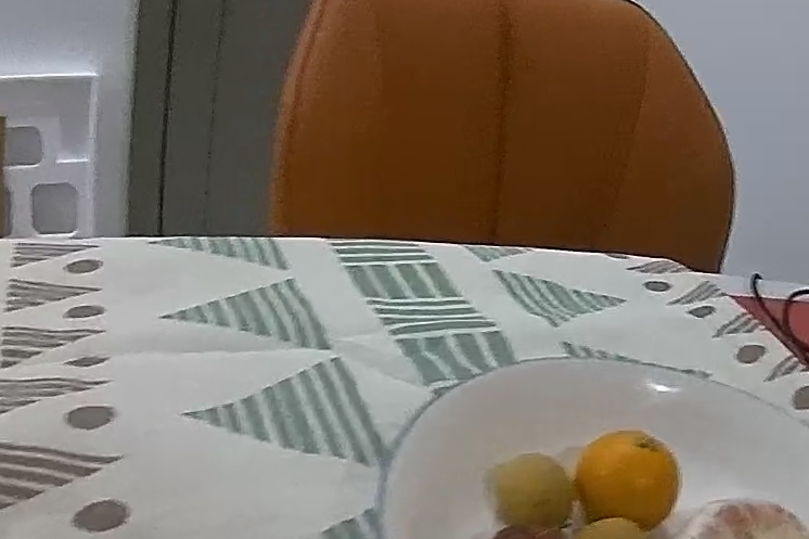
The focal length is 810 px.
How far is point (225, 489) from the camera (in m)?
0.265
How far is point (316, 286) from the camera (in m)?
0.405
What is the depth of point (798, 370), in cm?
38.8
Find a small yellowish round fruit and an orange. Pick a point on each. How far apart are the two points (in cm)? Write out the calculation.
Small yellowish round fruit: at (533, 490), depth ≈ 26.7 cm
Orange: at (629, 476), depth ≈ 26.8 cm
Gap across the image ≈ 3.4 cm
Depth gap = 26.8 − 26.7 = 0.1 cm
Distance = √(gap across the image² + depth gap²) = √(3.4² + 0.1²) = 3.4 cm
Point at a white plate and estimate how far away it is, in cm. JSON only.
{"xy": [737, 446], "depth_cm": 30.5}
